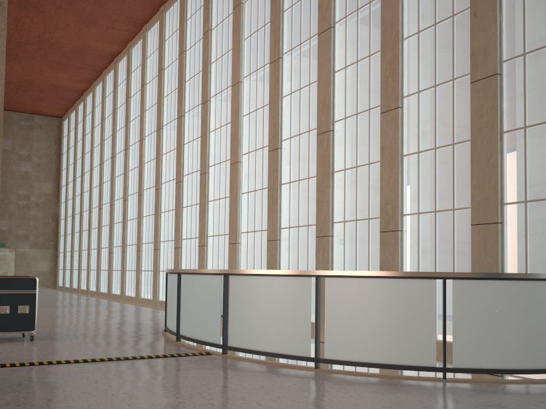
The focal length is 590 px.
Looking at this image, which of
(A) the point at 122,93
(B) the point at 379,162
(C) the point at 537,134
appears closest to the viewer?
(C) the point at 537,134

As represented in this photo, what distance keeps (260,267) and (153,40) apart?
19.7m

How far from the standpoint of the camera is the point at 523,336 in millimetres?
9567

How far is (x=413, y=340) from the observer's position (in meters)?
9.70

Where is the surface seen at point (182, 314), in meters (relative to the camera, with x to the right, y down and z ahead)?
(-2.16, 2.61, 13.81)

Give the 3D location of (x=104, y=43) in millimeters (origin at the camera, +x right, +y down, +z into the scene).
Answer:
(-11653, -11084, 41224)

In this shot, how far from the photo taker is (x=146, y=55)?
37720 millimetres

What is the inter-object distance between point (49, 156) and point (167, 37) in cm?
3083

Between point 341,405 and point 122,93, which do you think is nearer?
point 341,405

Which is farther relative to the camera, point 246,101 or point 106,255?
point 106,255

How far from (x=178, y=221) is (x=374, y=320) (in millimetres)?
22187

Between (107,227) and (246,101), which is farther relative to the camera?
(107,227)

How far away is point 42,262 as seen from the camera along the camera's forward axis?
5882cm

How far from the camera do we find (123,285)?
38.9 m

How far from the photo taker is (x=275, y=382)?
905 centimetres

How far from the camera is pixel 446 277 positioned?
9681 mm

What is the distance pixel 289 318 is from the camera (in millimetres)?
10784

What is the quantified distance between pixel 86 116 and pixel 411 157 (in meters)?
41.1

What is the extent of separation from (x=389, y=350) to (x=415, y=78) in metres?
9.28

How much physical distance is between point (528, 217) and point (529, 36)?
408cm

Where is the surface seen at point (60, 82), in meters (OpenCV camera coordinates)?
(-17.76, -10.17, 49.77)

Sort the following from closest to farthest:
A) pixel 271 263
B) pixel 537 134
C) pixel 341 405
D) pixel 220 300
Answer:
1. pixel 341 405
2. pixel 220 300
3. pixel 537 134
4. pixel 271 263

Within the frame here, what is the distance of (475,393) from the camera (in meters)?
8.50
